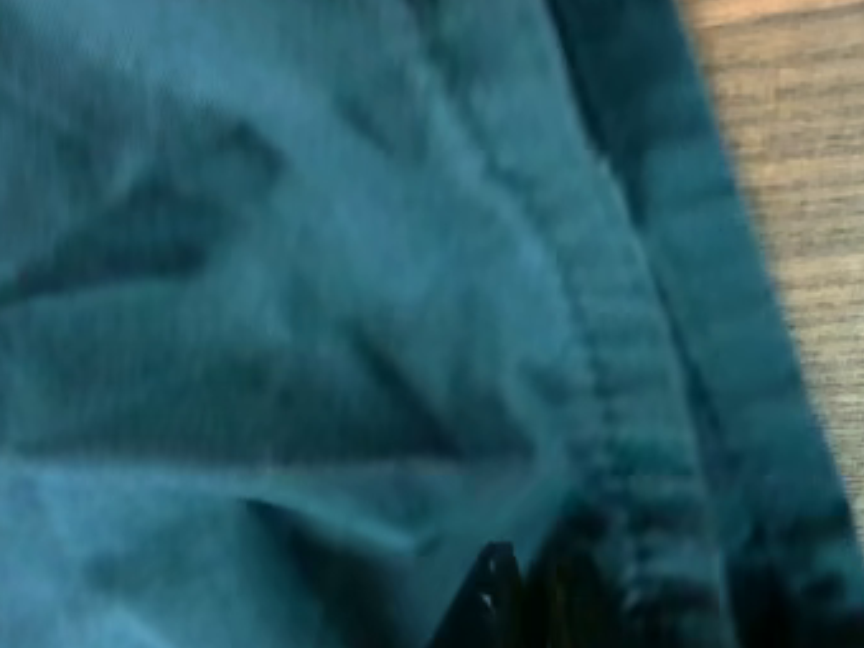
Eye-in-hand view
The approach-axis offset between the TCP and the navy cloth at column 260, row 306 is 2.7 cm.
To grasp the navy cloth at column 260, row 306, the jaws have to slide left.
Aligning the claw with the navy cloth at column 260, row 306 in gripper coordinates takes 3.9 cm left and 2.2 cm up.
